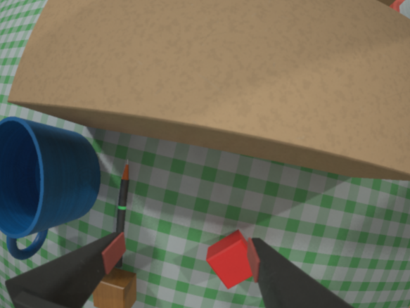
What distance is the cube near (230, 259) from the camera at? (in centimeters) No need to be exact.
15 cm
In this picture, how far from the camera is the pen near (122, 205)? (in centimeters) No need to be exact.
18 cm
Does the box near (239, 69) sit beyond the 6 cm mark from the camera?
Yes
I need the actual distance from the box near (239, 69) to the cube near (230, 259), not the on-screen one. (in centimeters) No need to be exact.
13 cm
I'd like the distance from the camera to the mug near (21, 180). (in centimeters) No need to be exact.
17 cm
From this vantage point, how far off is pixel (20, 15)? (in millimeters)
219 mm
